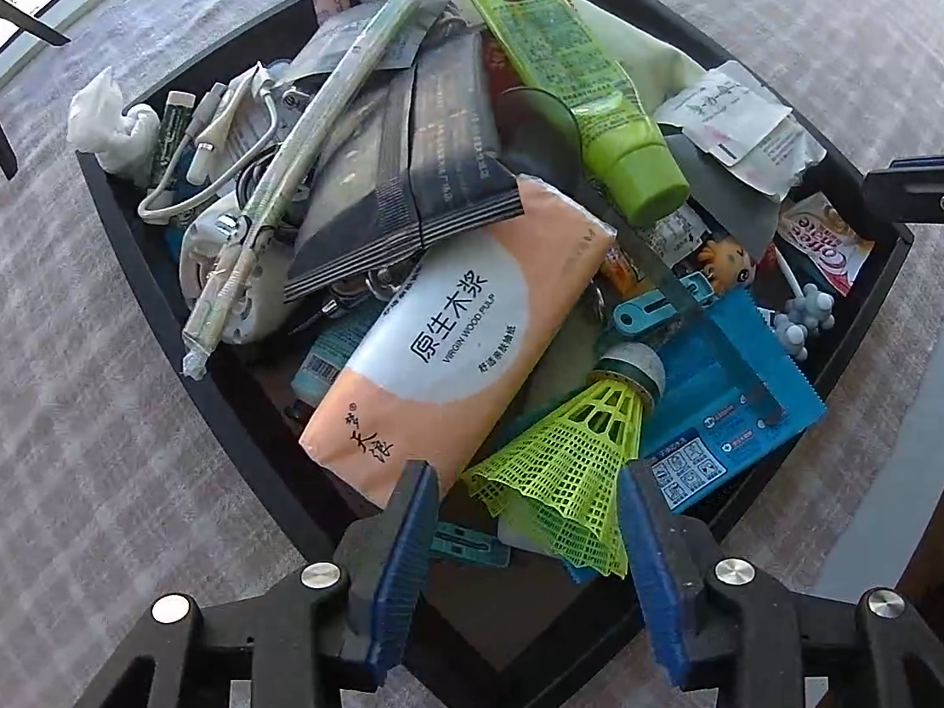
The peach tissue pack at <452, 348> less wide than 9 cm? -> Yes.
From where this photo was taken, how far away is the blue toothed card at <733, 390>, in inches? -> It's roughly 7.5 in from the lens.
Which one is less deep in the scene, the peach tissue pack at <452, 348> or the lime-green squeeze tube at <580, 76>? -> I'd say the peach tissue pack.
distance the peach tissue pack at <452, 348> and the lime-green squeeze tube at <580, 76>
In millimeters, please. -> My estimate is 135 mm.
